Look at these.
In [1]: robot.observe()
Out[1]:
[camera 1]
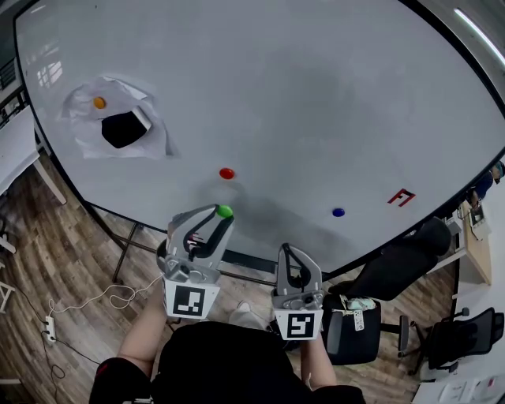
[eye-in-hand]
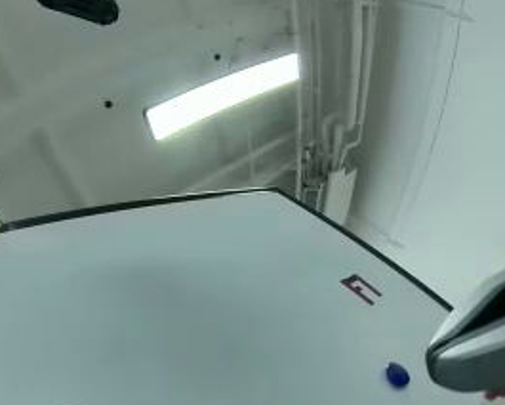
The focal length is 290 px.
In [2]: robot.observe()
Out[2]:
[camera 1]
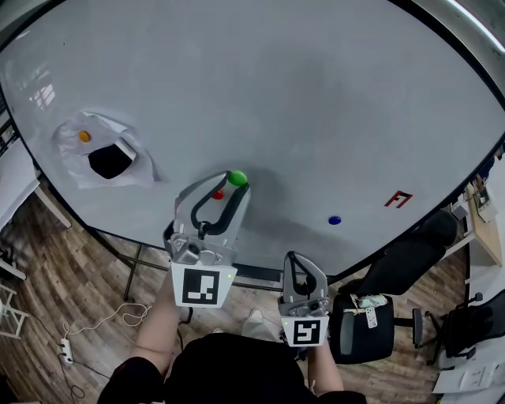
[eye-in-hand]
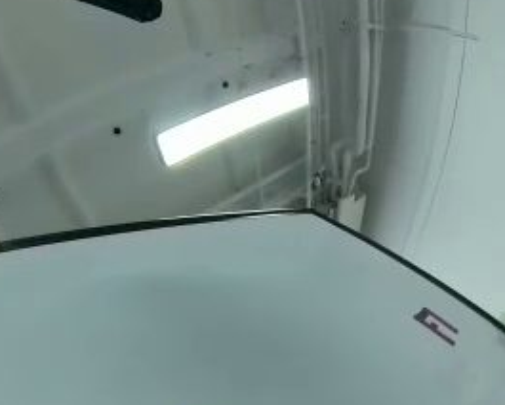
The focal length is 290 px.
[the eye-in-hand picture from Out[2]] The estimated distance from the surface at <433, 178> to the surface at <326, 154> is 44.6 inches.
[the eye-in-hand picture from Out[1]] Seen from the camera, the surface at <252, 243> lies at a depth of 17.4 inches.
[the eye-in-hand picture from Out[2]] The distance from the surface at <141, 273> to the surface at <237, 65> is 102.0 inches.
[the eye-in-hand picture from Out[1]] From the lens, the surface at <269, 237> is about 18.6 inches away.
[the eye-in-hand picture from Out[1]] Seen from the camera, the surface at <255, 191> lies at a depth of 25.9 inches.
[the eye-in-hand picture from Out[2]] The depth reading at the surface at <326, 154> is 119.6 inches.
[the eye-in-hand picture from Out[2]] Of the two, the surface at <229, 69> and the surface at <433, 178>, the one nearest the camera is the surface at <229, 69>.
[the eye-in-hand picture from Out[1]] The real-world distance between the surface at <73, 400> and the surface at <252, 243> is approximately 12.9 inches.
